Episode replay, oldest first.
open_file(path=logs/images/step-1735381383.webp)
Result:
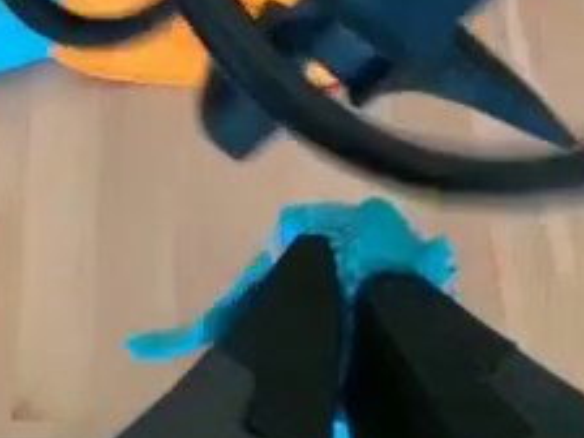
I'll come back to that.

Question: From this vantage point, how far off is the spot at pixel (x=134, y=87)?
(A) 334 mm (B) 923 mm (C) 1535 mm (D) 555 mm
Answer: (D) 555 mm

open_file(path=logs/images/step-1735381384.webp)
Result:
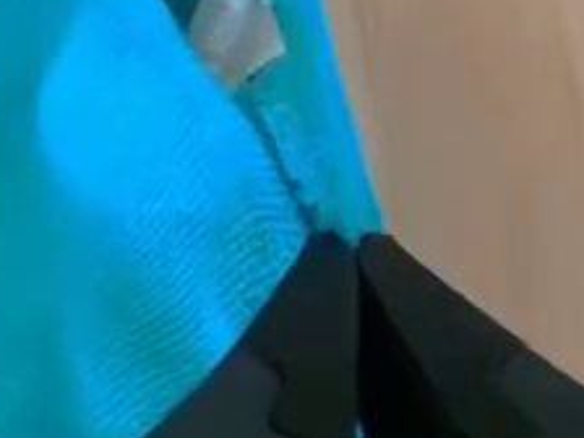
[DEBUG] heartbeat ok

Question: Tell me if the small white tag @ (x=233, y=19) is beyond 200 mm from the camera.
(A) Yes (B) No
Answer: (B) No

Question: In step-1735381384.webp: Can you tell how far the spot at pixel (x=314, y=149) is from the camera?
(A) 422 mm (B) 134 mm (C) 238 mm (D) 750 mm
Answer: (B) 134 mm

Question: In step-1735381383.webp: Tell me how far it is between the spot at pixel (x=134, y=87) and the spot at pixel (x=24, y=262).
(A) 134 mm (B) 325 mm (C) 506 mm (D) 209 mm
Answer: (A) 134 mm

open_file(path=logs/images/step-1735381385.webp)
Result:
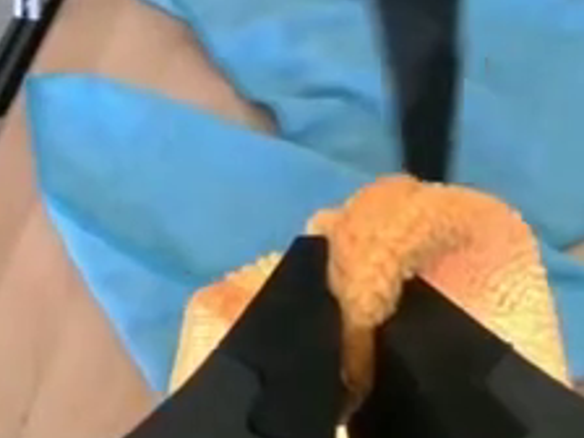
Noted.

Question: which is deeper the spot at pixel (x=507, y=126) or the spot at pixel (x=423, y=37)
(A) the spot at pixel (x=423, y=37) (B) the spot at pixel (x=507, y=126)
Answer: (B) the spot at pixel (x=507, y=126)

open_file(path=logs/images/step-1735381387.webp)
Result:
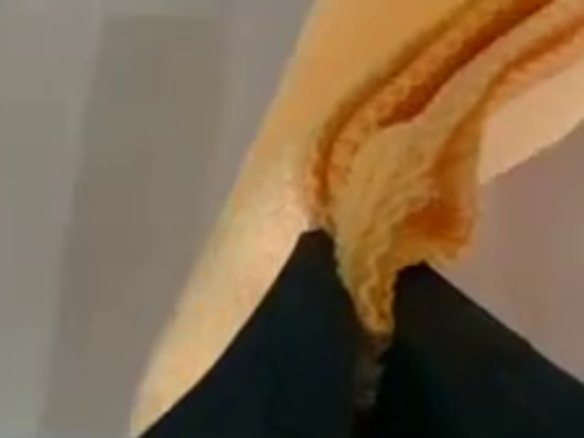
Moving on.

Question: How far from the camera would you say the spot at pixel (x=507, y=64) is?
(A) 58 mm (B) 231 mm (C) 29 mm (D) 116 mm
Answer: (D) 116 mm

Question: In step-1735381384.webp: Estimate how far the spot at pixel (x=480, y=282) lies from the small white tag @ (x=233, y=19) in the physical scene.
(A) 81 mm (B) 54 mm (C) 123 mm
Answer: (A) 81 mm

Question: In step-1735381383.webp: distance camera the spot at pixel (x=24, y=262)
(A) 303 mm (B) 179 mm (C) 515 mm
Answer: (C) 515 mm

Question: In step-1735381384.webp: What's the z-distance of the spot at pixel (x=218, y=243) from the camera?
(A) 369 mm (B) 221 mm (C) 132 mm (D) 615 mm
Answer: (C) 132 mm

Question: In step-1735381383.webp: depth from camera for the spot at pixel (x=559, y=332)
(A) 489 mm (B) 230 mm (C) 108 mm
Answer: (A) 489 mm

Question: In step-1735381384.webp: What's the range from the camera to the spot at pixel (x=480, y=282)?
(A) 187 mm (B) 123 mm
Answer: (A) 187 mm

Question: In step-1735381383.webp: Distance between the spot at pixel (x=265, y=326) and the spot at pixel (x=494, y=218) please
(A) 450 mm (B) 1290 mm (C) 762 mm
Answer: (A) 450 mm

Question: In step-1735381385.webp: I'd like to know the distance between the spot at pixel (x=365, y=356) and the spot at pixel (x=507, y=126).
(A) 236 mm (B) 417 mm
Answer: (B) 417 mm

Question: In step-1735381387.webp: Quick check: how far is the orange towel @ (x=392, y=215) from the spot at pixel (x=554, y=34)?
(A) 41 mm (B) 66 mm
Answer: (A) 41 mm

